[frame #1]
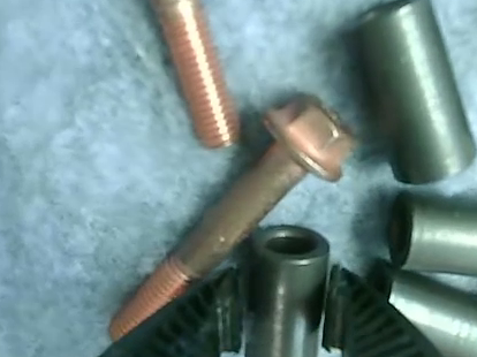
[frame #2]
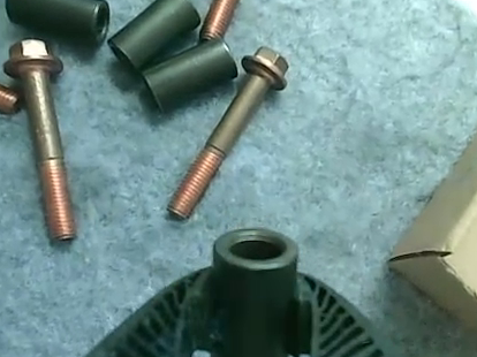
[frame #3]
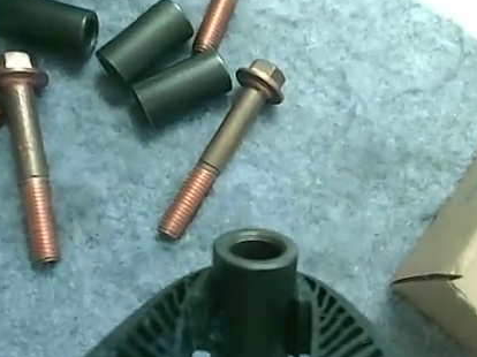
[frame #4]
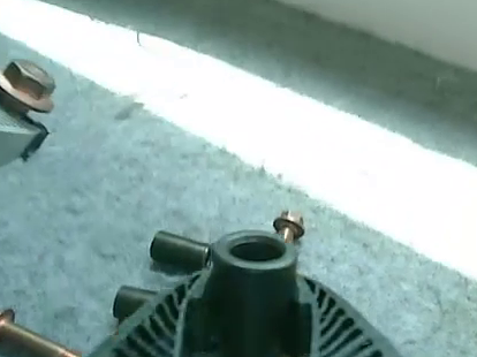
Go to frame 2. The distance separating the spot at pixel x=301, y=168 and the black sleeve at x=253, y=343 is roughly 11 cm.
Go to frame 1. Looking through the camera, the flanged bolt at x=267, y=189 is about 11 cm away.
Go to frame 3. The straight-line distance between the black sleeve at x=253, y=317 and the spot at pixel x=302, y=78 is 12 cm.
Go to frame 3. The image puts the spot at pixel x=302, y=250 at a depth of 19 cm.
